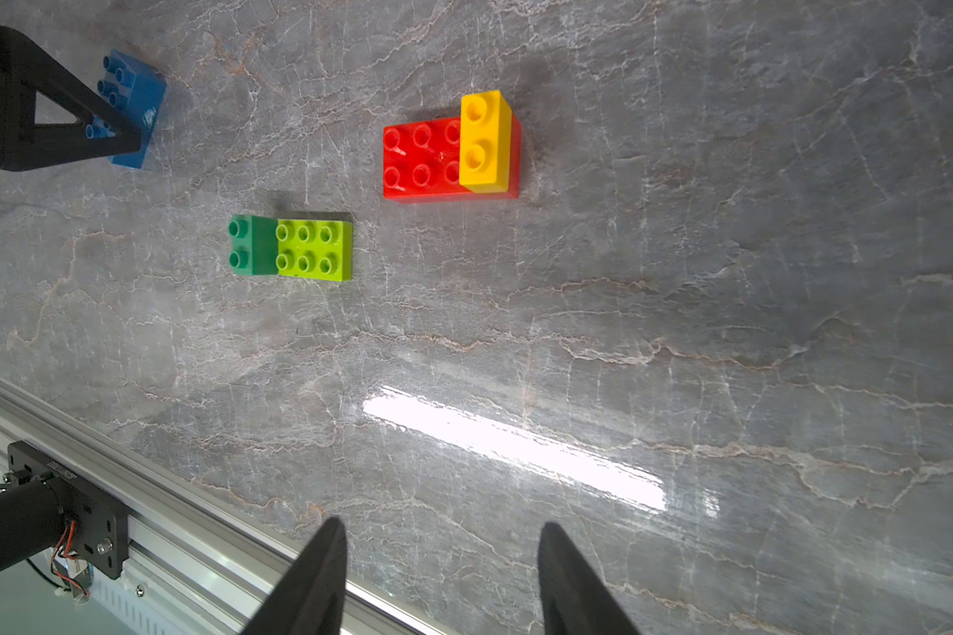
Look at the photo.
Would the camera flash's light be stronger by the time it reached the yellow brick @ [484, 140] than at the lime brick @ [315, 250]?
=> yes
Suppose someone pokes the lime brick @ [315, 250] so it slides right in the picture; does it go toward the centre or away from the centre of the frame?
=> toward the centre
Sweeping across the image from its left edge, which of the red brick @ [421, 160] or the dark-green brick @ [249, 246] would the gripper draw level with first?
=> the dark-green brick
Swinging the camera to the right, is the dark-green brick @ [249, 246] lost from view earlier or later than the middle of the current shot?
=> earlier
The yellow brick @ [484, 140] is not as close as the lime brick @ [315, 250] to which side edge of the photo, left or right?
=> left
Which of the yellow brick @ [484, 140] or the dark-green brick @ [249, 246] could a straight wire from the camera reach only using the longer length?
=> the dark-green brick
